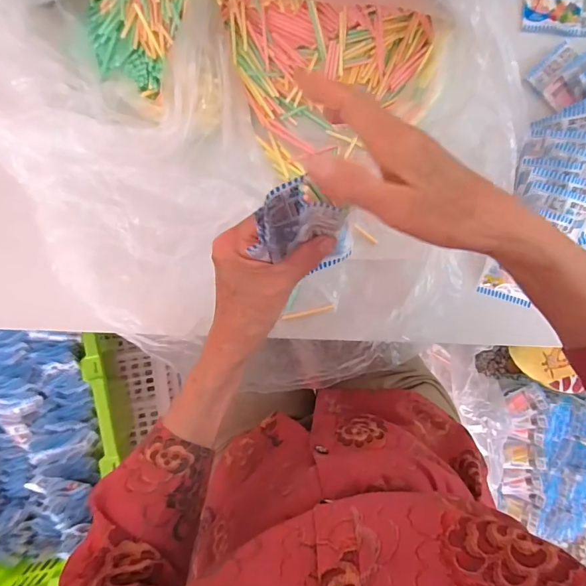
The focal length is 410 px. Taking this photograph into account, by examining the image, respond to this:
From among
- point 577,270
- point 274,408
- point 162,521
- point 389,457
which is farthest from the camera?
point 274,408

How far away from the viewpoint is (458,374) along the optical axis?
0.900m

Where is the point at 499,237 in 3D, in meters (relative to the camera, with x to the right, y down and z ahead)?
(0.113, -0.030, 0.217)

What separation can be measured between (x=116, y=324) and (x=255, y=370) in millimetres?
148

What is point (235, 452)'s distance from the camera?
0.517 meters

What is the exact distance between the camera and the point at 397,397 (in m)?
0.515

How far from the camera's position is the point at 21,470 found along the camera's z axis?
0.721 meters

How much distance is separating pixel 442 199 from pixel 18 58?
1.277ft

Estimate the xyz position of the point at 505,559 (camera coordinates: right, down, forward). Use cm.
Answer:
(12.5, 15.7, 23.2)

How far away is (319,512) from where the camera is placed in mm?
299

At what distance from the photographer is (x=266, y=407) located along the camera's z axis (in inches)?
22.36

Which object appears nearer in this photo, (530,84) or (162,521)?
(162,521)

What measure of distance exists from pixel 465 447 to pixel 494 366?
2.375 ft

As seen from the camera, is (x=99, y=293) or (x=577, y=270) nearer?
(x=577, y=270)

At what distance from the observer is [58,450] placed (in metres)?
0.634

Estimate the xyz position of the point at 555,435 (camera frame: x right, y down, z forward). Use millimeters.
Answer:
(599, 326, 894)

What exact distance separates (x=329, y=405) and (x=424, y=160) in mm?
387

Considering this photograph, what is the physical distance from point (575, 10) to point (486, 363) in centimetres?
85.8

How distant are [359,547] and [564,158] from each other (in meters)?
0.415

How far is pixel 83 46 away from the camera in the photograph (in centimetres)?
43.0

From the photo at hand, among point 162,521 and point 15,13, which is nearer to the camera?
point 162,521

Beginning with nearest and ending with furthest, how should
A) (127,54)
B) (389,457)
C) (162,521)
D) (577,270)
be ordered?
1. (577,270)
2. (162,521)
3. (389,457)
4. (127,54)

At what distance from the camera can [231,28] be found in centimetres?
44.1
